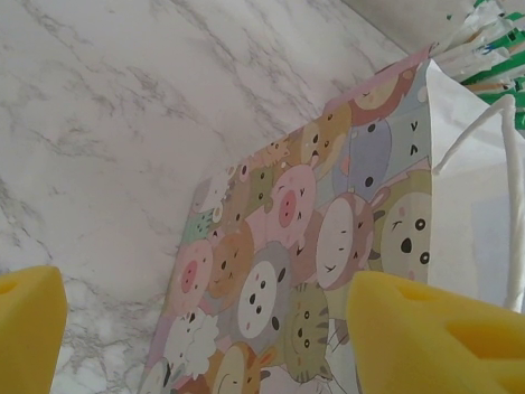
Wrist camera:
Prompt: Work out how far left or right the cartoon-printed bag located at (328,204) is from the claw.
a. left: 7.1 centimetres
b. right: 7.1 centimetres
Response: b. right: 7.1 centimetres

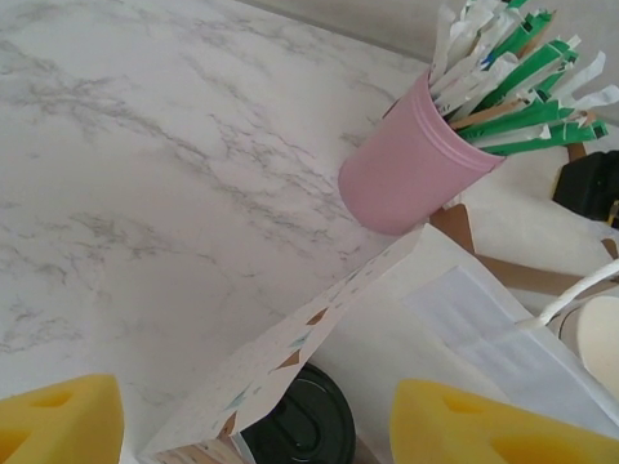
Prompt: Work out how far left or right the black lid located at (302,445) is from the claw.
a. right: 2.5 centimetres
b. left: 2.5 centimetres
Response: a. right: 2.5 centimetres

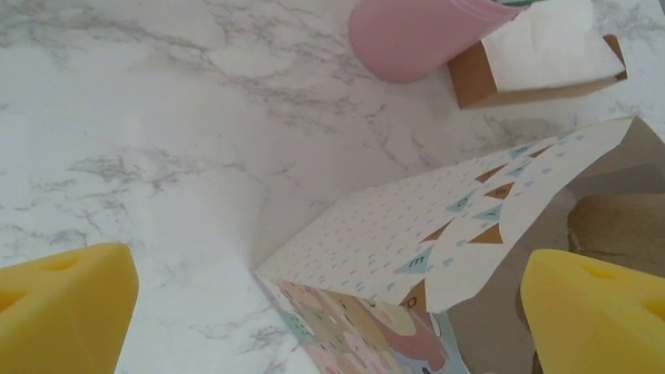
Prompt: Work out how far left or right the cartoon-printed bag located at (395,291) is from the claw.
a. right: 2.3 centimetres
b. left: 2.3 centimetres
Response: a. right: 2.3 centimetres

